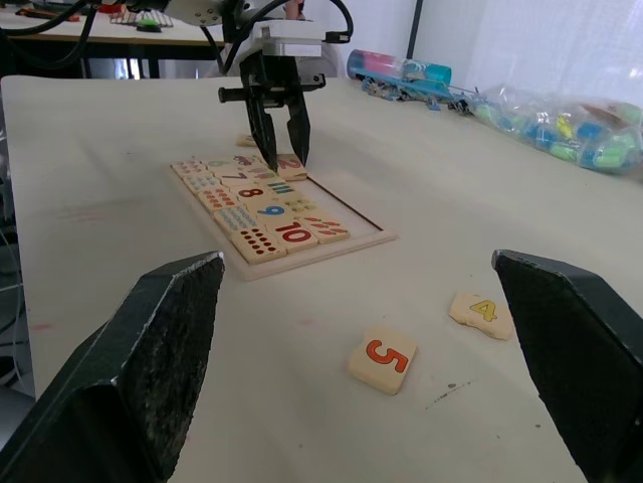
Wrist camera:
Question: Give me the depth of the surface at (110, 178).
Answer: around 13.8 in

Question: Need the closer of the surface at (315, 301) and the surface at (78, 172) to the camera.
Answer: the surface at (315, 301)

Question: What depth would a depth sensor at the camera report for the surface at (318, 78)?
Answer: around 15.7 in

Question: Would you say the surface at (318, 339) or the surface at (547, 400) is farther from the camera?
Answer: the surface at (318, 339)

